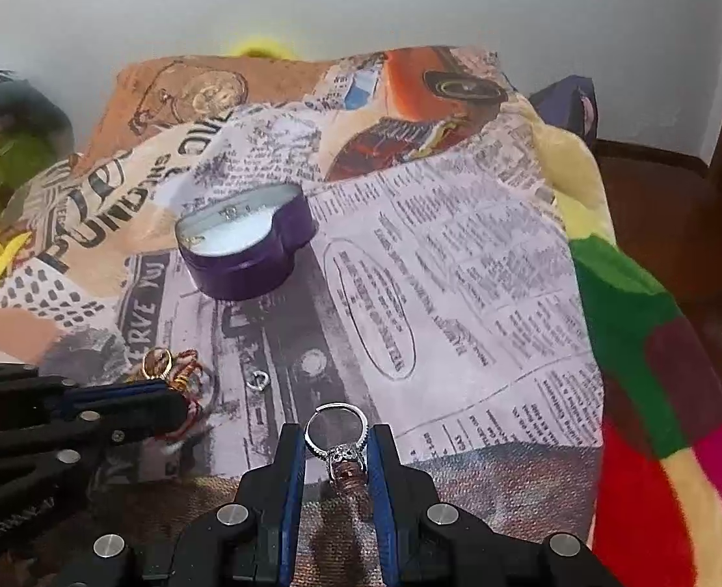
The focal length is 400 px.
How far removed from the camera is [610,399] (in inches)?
6.23

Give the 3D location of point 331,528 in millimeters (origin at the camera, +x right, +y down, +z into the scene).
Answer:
(-10, 86, 130)

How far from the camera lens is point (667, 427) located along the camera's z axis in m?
0.148

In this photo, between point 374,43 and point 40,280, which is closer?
point 40,280

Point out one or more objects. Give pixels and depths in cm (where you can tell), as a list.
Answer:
- printed cloth (473, 273): 23.3 cm
- bright patchwork blanket (655, 364): 17.8 cm
- bracelet (187, 364)
- small silver ring (343, 460)
- purple heart-shaped box (245, 241)

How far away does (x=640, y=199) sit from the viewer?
1.296 meters

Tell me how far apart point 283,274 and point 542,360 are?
0.529 feet

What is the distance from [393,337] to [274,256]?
0.305 ft

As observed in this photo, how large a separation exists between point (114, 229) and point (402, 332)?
267mm

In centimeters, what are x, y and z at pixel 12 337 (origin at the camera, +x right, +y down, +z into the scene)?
(-23.1, 2.2, 19.3)

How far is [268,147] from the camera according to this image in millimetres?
382

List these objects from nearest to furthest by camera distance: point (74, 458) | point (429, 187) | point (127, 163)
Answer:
point (74, 458), point (429, 187), point (127, 163)

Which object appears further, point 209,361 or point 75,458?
point 209,361

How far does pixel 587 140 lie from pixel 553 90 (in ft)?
0.706

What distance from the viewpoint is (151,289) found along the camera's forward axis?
0.858ft

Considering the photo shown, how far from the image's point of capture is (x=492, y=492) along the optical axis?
0.134 metres

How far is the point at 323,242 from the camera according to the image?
28.3 centimetres

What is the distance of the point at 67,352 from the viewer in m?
0.189
